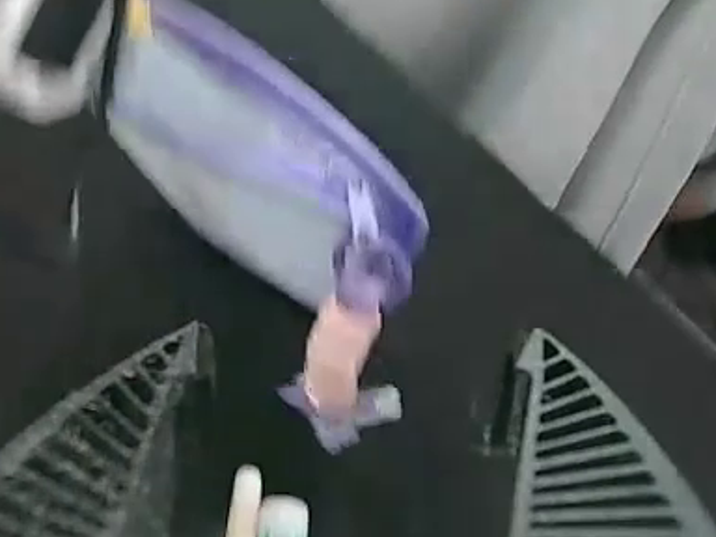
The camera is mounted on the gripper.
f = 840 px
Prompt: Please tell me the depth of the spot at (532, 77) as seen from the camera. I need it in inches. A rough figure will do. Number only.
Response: 27

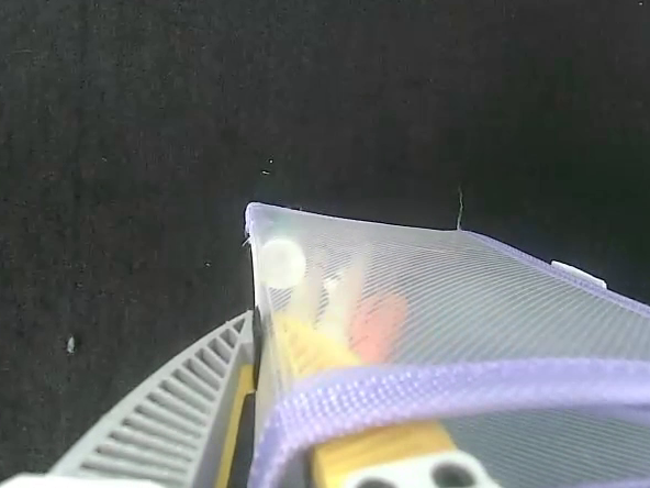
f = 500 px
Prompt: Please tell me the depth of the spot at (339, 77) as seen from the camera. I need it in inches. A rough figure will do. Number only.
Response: 10

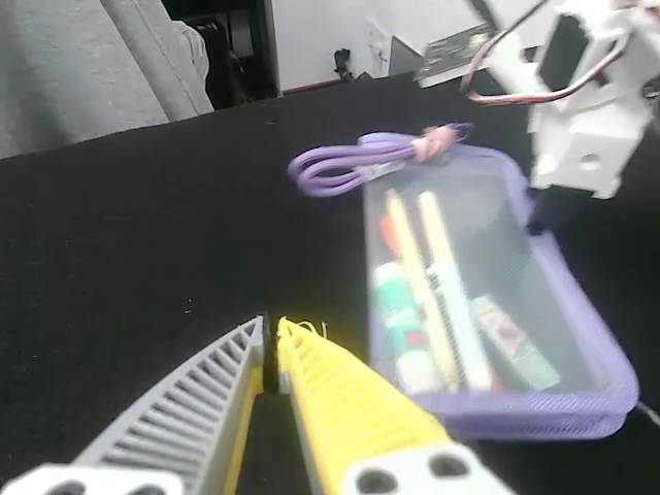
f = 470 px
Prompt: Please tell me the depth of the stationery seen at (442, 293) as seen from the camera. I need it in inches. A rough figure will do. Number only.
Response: 10

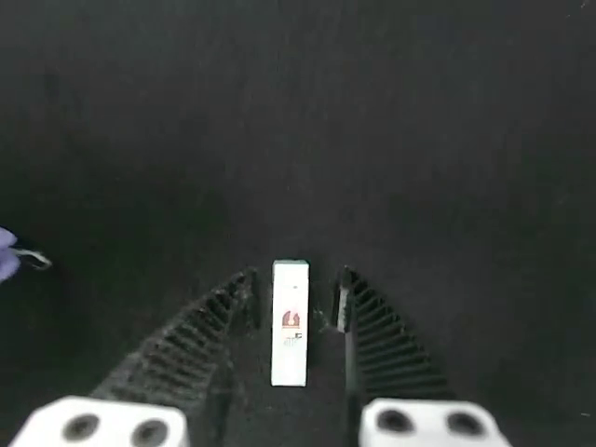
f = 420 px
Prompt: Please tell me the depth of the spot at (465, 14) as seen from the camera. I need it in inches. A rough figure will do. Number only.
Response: 8

